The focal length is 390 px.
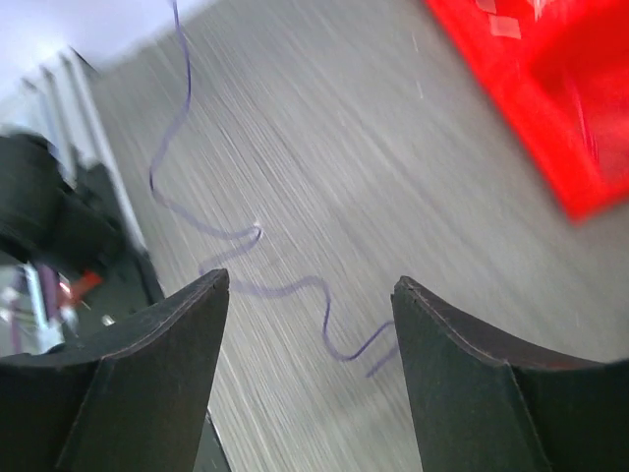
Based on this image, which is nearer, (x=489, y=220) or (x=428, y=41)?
(x=489, y=220)

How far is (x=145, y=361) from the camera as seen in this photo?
0.260 ft

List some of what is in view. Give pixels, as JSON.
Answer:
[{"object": "purplish-grey cable", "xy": [327, 307]}]

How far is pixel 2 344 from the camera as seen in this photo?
1.166ft

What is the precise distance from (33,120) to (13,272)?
19.7 cm

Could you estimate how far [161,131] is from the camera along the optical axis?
0.40m

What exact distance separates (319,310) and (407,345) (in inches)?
6.39

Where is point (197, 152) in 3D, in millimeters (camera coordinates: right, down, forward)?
(-115, -80, 373)

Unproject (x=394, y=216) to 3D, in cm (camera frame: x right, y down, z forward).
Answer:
(6.0, -1.4, 29.5)

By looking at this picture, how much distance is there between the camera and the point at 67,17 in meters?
0.48

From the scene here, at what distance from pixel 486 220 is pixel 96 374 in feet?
0.88

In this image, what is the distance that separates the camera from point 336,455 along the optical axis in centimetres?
24.9

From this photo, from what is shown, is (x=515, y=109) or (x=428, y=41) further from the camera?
(x=428, y=41)

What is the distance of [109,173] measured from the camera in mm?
389

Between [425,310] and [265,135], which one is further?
[265,135]

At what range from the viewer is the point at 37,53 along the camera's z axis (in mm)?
496

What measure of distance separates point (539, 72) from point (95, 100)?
45.3cm

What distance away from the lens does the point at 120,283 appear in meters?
0.33
